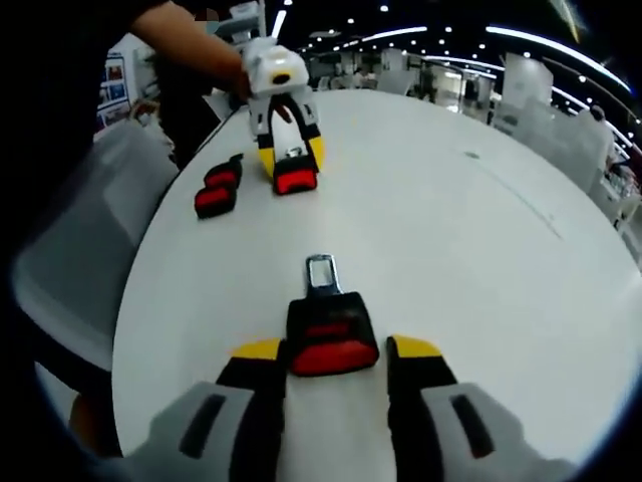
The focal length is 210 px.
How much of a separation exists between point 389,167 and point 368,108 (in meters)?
0.545

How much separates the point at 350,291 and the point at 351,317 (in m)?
0.035

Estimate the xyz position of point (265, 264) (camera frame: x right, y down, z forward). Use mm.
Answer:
(-53, 16, 173)

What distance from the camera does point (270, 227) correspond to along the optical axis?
207mm

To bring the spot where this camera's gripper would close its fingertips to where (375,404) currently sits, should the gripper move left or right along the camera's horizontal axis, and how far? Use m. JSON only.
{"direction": "right", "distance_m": 0.023}

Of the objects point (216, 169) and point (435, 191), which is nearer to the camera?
point (435, 191)

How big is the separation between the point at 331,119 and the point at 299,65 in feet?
1.220

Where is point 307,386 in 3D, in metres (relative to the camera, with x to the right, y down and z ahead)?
(-0.012, 0.083, 0.105)

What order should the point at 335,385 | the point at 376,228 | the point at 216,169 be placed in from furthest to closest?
the point at 216,169, the point at 376,228, the point at 335,385

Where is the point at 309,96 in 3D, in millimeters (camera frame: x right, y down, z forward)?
(-27, -209, 243)

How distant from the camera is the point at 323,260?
0.544ft

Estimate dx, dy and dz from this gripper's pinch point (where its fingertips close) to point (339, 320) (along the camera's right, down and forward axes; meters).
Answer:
(0.002, -0.019, -0.010)

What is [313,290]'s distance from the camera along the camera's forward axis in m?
0.142

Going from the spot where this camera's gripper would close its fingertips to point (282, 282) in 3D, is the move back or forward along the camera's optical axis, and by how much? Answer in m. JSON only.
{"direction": "forward", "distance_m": 0.034}

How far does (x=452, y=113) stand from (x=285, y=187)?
99.6 centimetres

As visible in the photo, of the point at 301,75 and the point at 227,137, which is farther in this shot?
the point at 227,137

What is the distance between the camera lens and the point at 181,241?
203 mm

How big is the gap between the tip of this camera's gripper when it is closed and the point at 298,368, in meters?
0.032

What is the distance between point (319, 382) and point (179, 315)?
12.6cm

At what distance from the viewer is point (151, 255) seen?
7.49 inches

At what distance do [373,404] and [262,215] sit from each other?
0.204 metres

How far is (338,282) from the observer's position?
0.500 ft

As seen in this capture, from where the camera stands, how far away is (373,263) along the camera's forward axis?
16.7 centimetres

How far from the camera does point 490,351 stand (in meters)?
0.102

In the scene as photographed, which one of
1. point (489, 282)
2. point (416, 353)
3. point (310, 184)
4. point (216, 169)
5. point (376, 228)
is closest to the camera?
point (416, 353)

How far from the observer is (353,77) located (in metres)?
3.791

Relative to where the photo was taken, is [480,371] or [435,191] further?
[435,191]
